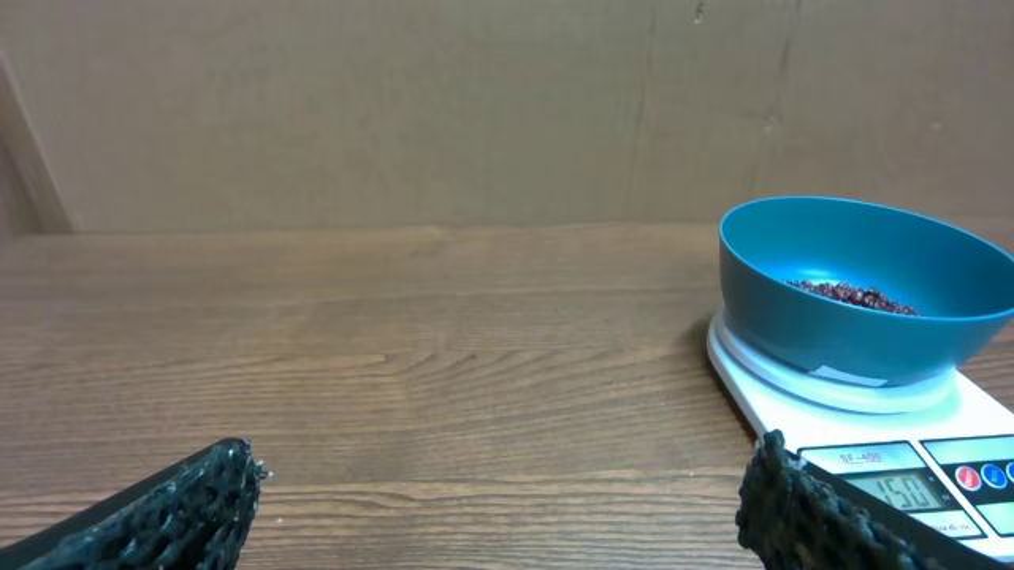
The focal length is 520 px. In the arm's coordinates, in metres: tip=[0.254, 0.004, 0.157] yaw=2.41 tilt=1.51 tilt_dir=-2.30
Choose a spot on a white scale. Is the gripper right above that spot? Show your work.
White scale: pixel (913, 440)
Going straight down, the gripper lands: below the image
Gap right in the image ≈ 0.232 m
Gap up in the image ≈ 0.145 m
Image right, in the arm's axes = (cos(yaw), sin(yaw)) = (cos(2.41), sin(2.41)) = (-0.744, 0.668)
Image up, in the arm's axes = (-sin(yaw), cos(yaw)) = (-0.668, -0.744)
Move = gap right × image right + gap up × image up = 0.232 × (-0.744, 0.668) + 0.145 × (-0.668, -0.744) = (-0.269, 0.047) m
Goal = tip + move = (0.254, 0.004) + (-0.269, 0.047) = (-0.015, 0.051) m
Length of the move = √((-0.269)² + 0.047²) = 0.273 m
Lined up (within 0.02 m)? 0.273 ≥ 0.02, so no
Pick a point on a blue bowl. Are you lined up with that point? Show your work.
Blue bowl: pixel (821, 239)
Going straight down, the gripper lands: below the image
Gap right in the image ≈ 0.244 m
Gap up in the image ≈ 0.301 m
Image right, in the arm's axes = (cos(yaw), sin(yaw)) = (cos(2.41), sin(2.41)) = (-0.744, 0.668)
Image up, in the arm's axes = (-sin(yaw), cos(yaw)) = (-0.668, -0.744)
Move = gap right × image right + gap up × image up = 0.244 × (-0.744, 0.668) + 0.301 × (-0.668, -0.744) = (-0.383, -0.061) m
Goal = tip + move = (0.254, 0.004) + (-0.383, -0.061) = (-0.129, -0.057) m
Length of the move = √((-0.383)² + (-0.061)²) = 0.388 m
Lined up (within 0.02 m)? 0.388 ≥ 0.02, so no
